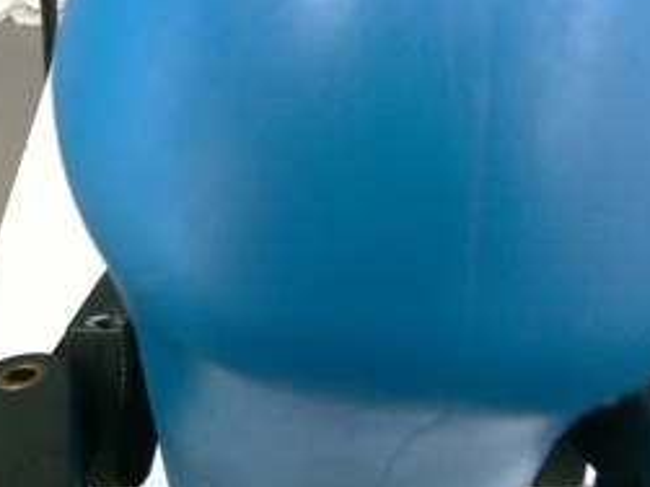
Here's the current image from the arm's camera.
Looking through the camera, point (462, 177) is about 4 cm away.
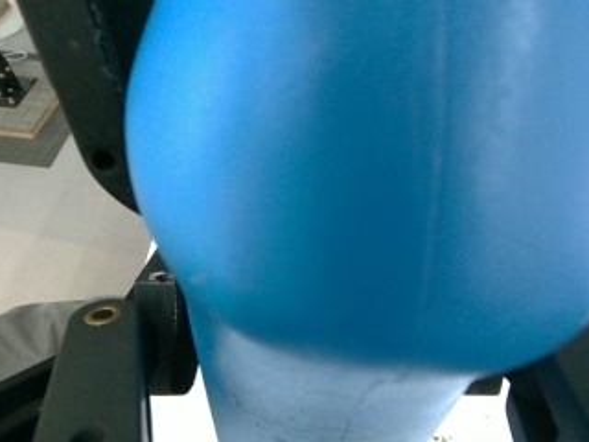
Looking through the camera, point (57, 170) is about 124 cm away.
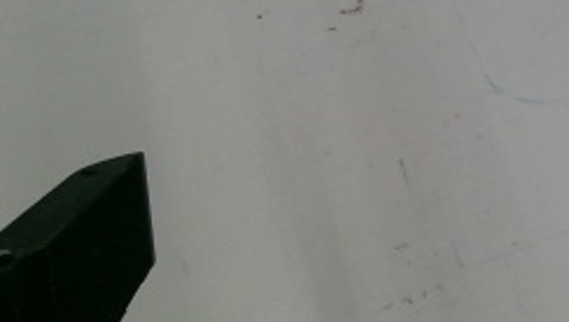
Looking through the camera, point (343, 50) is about 28 cm away.
